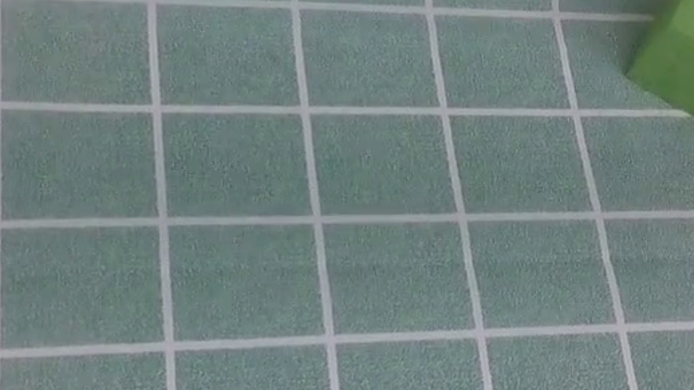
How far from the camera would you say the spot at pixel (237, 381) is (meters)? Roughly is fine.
0.35 m.
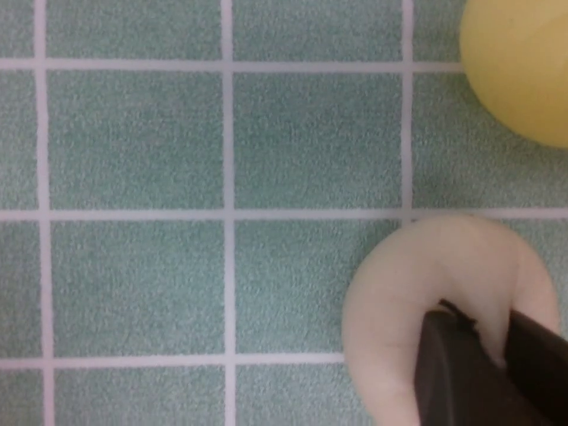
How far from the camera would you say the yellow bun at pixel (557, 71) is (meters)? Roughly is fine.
0.12 m.
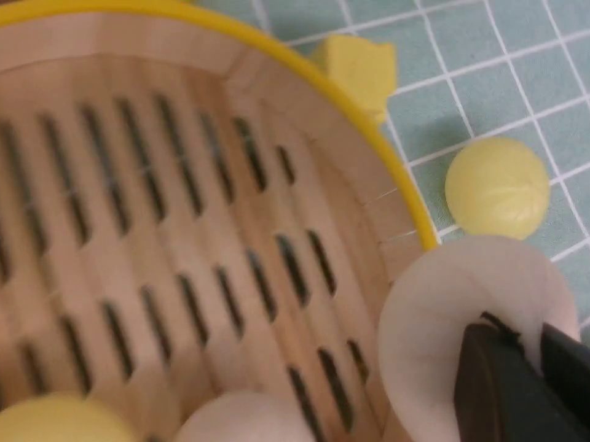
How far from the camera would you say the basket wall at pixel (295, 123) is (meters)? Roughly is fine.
0.24 m.
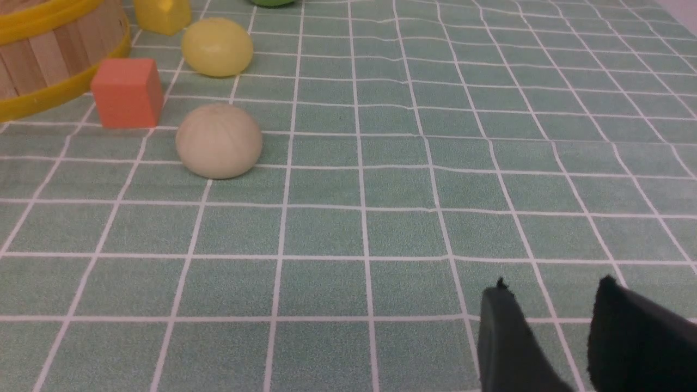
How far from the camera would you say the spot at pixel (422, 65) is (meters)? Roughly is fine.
0.45 m.
